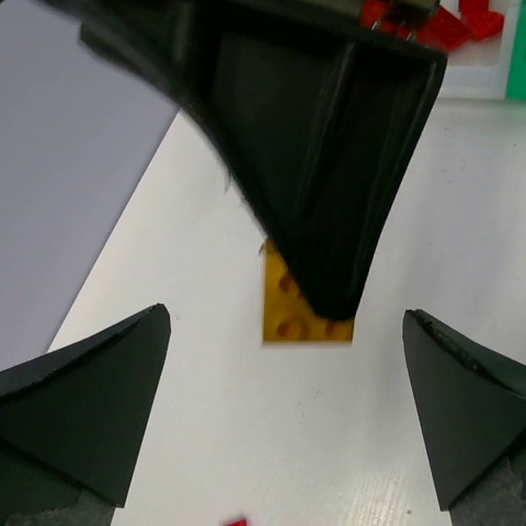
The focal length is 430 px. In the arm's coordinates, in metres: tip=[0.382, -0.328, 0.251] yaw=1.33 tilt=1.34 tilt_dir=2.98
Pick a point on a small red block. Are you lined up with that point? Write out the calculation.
Small red block: at (484, 24)
Going straight down, the gripper lands at: (285, 316)
Gap right in the picture ≈ 0.135 m
Gap up in the picture ≈ 0.375 m
Picture right, in the arm's axes = (cos(yaw), sin(yaw)) = (cos(1.33), sin(1.33)) = (0.238, 0.971)
Picture up, in the arm's axes = (-sin(yaw), cos(yaw)) = (-0.971, 0.238)
Move = gap right · picture right + gap up · picture up = 0.135 · (0.238, 0.971) + 0.375 · (-0.971, 0.238) = (-0.332, 0.220) m
Target = tip + move = (0.382, -0.328) + (-0.332, 0.220) = (0.050, -0.108) m
Length of the move = √((-0.332)² + 0.220²) = 0.398 m
Lined up (within 0.02 m)? 0.398 ≥ 0.02, so no
